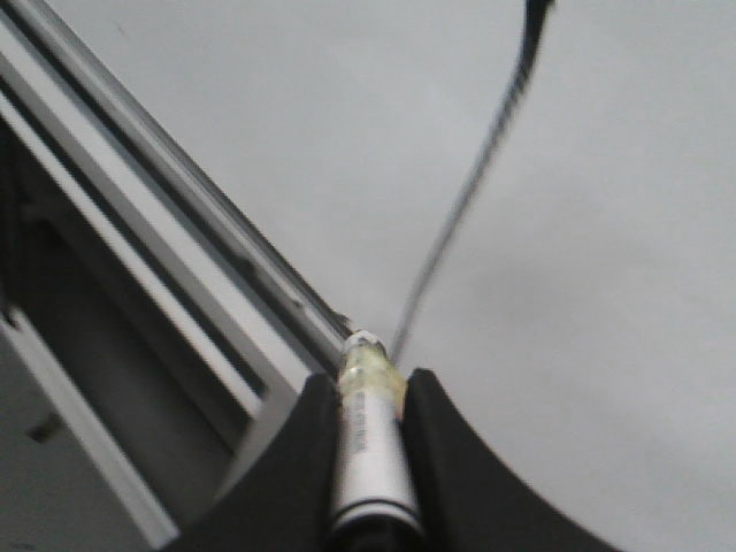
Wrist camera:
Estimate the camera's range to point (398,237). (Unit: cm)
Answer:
Approximately 20.4 cm.
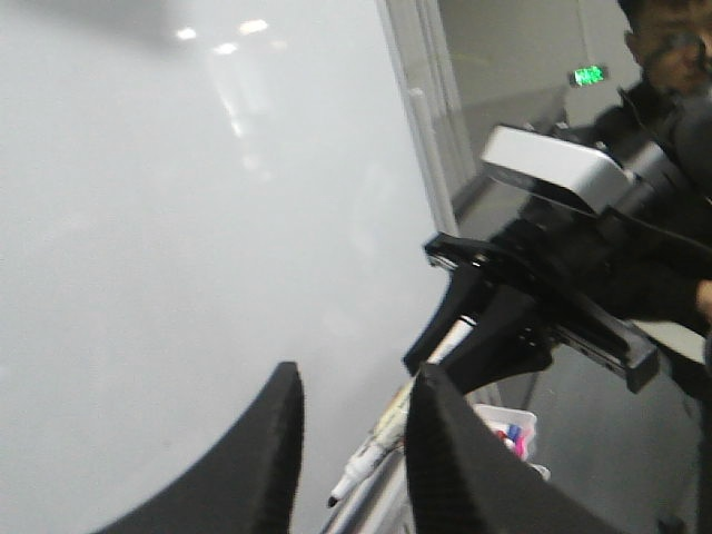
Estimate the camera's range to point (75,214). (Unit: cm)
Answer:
Approximately 31.0 cm.
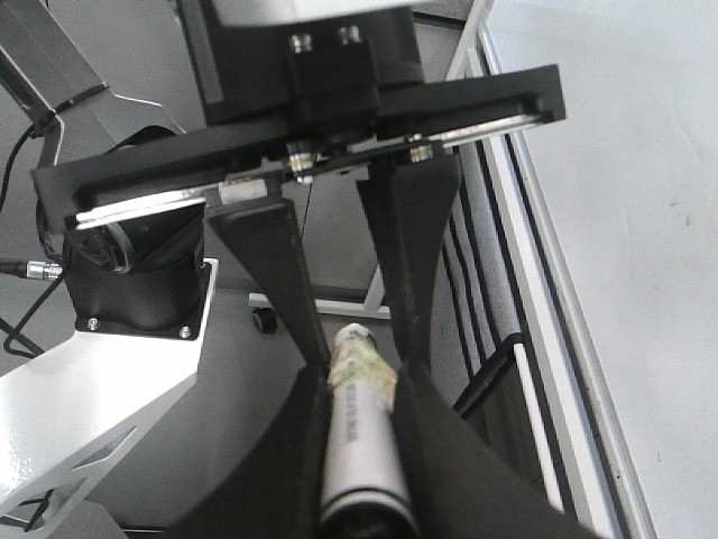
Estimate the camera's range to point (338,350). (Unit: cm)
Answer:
Approximately 14.2 cm.
